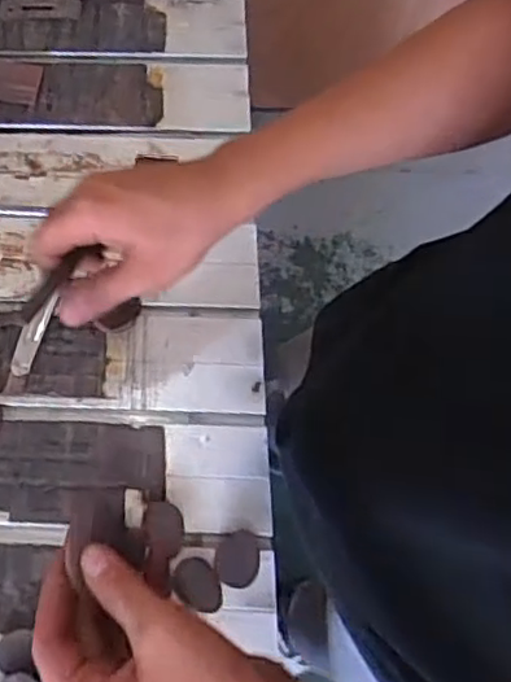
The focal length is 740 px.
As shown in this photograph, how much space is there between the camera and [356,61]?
5.038 feet

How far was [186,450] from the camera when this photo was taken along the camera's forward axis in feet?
2.341

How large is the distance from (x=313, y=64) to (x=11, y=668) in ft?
4.092

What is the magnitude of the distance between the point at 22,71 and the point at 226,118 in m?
0.238

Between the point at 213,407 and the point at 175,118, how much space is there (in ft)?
1.017

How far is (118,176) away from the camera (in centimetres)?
43.2

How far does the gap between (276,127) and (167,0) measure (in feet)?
1.653

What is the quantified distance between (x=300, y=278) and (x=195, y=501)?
0.908 meters

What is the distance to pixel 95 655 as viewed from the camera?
0.393m

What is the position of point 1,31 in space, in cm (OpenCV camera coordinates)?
(-29.2, -35.5, 77.0)

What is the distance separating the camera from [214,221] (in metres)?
0.424

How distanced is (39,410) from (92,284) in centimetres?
30.3

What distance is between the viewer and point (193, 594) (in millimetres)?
677

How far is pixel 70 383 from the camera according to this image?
2.309ft

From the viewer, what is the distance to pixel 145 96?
78.1 centimetres

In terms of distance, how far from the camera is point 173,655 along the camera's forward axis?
355 mm

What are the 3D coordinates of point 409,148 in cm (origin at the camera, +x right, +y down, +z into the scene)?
(9.2, -11.8, 45.6)

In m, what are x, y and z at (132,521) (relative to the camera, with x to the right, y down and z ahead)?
(-0.111, 0.149, 0.682)
